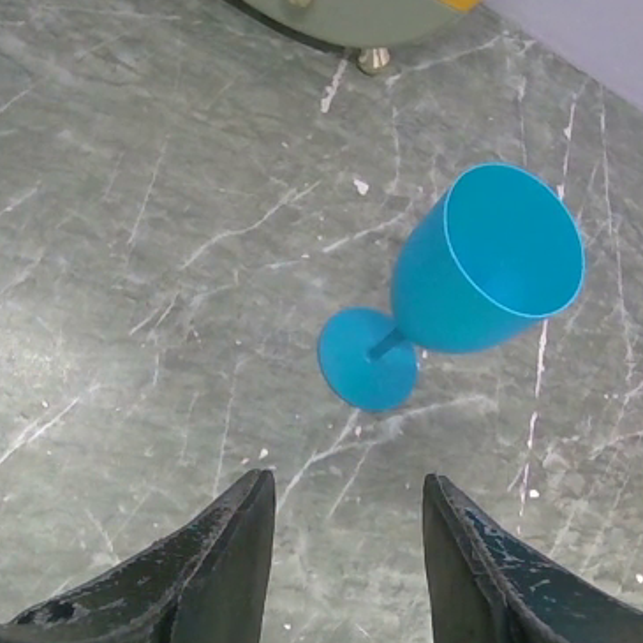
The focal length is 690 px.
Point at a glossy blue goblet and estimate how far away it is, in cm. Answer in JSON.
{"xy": [490, 265], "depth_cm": 38.8}
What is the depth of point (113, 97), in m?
0.444
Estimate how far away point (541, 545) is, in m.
0.491
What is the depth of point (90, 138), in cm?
42.8
